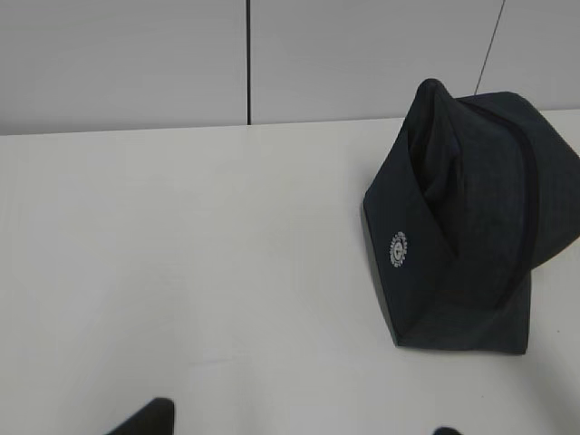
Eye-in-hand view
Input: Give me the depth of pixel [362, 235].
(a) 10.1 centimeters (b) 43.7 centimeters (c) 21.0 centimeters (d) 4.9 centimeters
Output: (b) 43.7 centimeters
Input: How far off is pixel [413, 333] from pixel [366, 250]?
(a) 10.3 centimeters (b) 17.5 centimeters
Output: (a) 10.3 centimeters
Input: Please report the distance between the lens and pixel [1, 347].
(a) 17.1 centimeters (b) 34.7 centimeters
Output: (b) 34.7 centimeters
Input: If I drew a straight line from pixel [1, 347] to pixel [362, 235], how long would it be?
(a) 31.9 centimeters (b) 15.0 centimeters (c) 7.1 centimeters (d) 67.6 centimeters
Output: (a) 31.9 centimeters
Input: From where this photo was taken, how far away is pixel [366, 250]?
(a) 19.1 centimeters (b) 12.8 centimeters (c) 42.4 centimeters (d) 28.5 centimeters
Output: (c) 42.4 centimeters
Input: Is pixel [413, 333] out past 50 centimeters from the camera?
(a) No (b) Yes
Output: (a) No
